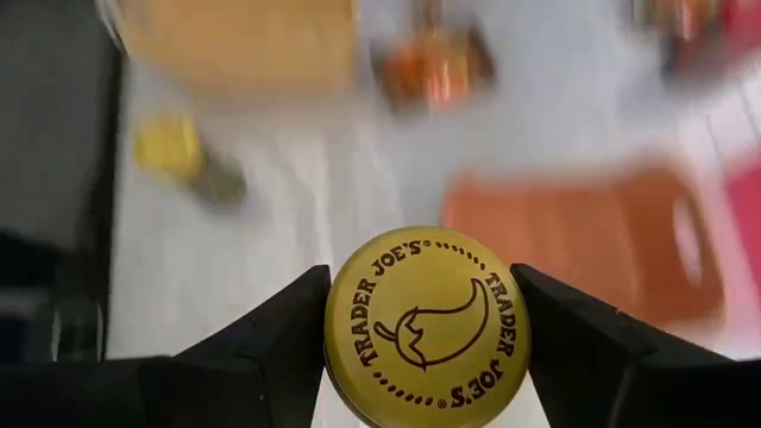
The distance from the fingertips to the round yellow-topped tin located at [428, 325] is 0.021 metres.
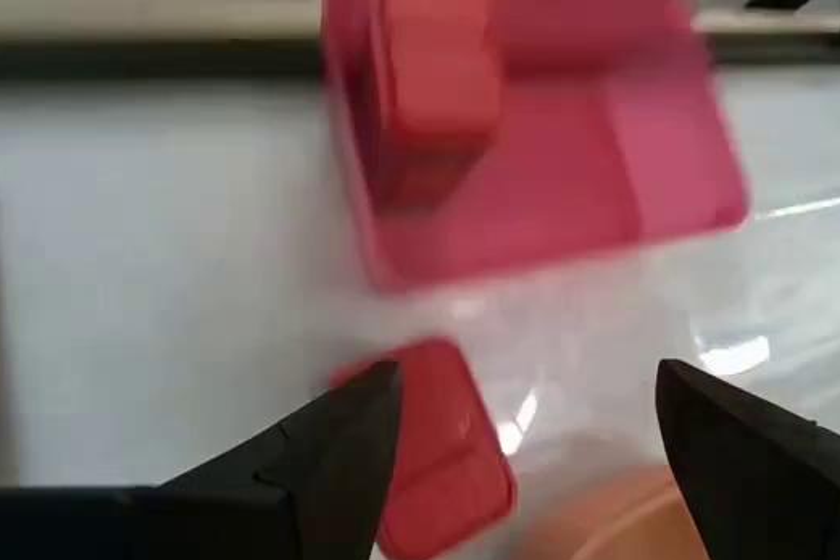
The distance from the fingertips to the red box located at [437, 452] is 0.068 metres.
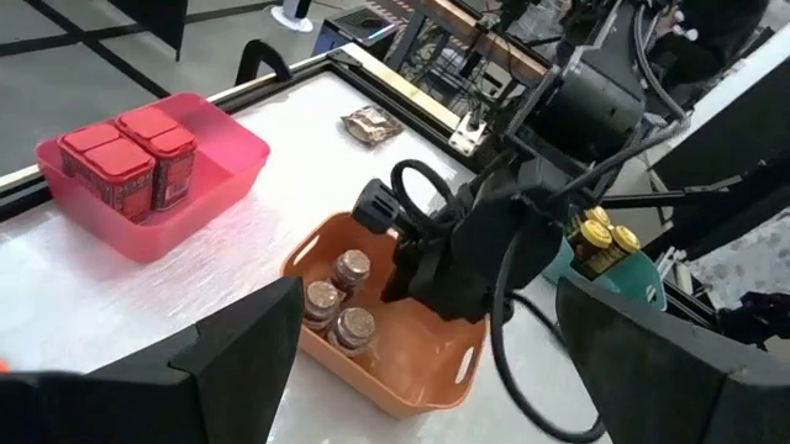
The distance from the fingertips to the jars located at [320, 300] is 0.275 metres.
